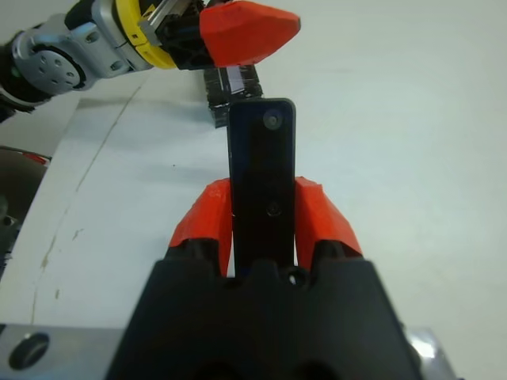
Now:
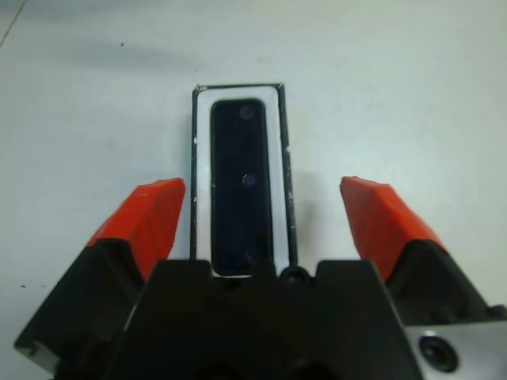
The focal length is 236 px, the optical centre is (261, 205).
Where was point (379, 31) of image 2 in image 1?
[357, 143]
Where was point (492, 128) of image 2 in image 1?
[459, 212]
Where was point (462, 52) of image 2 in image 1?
[426, 152]
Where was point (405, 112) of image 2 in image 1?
[382, 204]
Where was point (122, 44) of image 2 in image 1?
[174, 166]
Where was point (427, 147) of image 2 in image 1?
[403, 231]
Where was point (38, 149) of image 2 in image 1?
[114, 242]
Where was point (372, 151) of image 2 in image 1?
[357, 236]
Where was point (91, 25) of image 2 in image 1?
[154, 154]
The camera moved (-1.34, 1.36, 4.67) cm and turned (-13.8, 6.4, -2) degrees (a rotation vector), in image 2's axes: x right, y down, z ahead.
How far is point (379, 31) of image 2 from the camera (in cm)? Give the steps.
In image 1: (357, 143)
Lens distortion: small
Without the rotation = (357, 143) rotated by (13.8, -6.4, 2) degrees = (338, 84)
Shift in y = 84 - 31 = 53 px
Pixels from centre = 84 - 205 = -121 px
Depth = (focal length * move down - pixels from centre * move ahead) / shift = (236 * 1.36 - (-121) * 4.67) / 53 = (320.96 - (-565.07)) / 53 = 886.03 / 53 = 16.7 cm
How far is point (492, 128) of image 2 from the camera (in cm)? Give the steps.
In image 1: (459, 212)
Lens distortion: too large to triangulate
Estimated depth: about 14.3 cm
